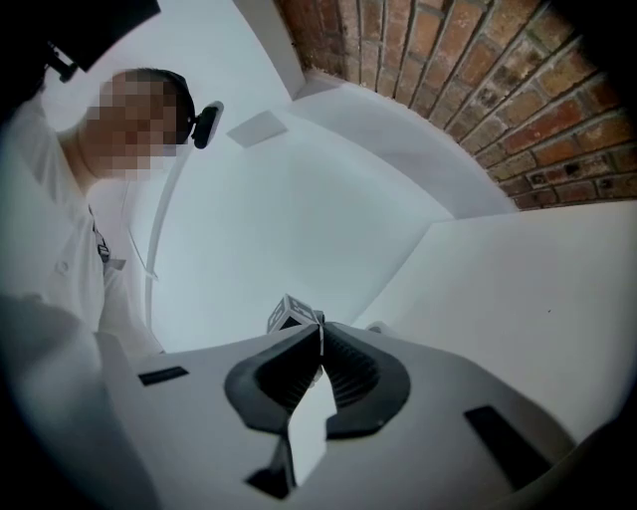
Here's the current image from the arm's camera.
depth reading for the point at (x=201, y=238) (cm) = 76.4
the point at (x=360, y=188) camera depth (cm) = 56.9
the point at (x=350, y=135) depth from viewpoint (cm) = 40.4
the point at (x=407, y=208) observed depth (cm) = 53.3
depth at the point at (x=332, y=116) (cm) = 40.5
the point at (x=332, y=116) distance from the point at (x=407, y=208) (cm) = 43.7
